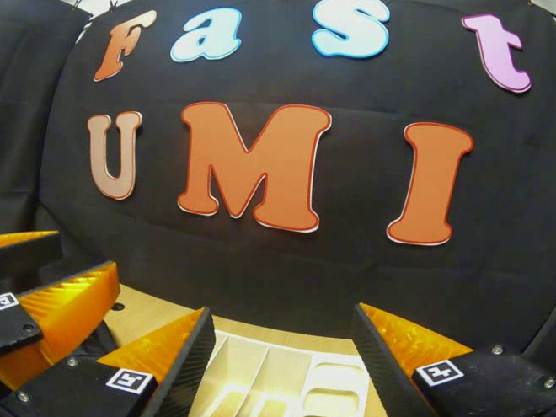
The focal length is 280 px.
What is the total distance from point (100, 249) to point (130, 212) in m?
0.240

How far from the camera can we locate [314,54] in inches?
18.65

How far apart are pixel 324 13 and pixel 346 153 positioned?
37.0 centimetres

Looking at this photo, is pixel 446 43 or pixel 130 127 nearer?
pixel 446 43

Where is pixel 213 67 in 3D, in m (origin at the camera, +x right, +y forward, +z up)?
(-0.148, 0.535, 0.368)

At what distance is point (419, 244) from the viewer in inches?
20.42

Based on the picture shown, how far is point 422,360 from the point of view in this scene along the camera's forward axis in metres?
0.076

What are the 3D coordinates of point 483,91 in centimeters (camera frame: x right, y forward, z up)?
(44.6, 40.2, 28.0)

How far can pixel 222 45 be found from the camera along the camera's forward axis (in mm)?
517

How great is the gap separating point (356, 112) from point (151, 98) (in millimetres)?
505

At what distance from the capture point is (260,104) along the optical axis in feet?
1.765

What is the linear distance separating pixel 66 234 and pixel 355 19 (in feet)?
3.860

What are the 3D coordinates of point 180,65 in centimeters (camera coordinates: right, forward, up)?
(-23.7, 54.6, 39.7)

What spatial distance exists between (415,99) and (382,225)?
0.997 ft

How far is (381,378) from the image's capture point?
0.085 m

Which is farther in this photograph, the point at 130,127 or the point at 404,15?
the point at 130,127

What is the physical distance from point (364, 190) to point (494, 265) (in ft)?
1.348

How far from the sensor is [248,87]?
21.01 inches

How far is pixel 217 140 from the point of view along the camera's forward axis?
1.884 ft

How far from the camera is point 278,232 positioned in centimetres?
58.8
